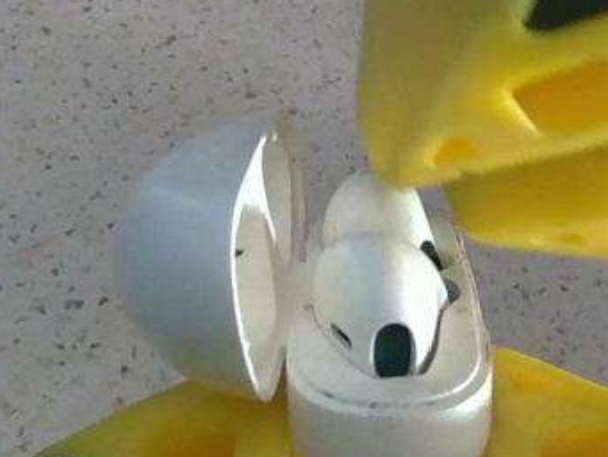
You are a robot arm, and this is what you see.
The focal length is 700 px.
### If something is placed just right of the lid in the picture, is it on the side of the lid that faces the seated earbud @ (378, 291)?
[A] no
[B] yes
B

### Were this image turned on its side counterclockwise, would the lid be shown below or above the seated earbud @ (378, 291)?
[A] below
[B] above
A

